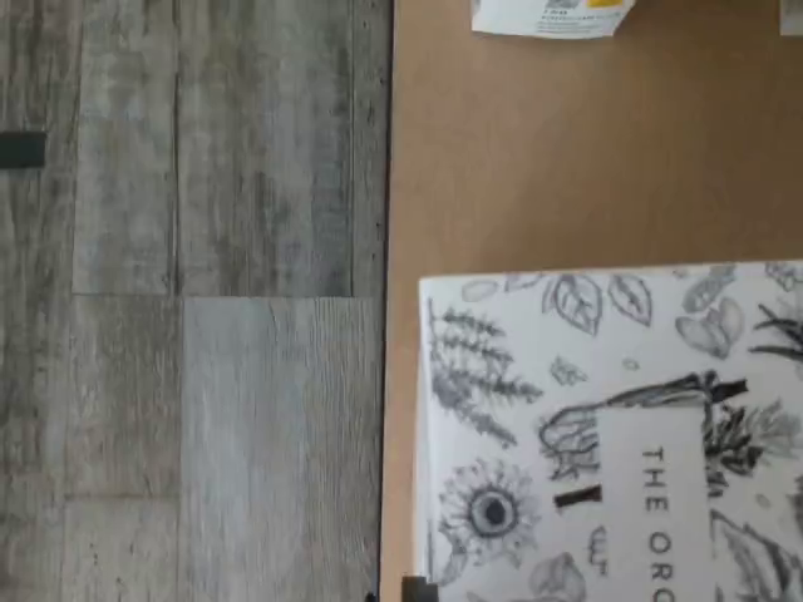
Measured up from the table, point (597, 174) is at 0.0 inches.
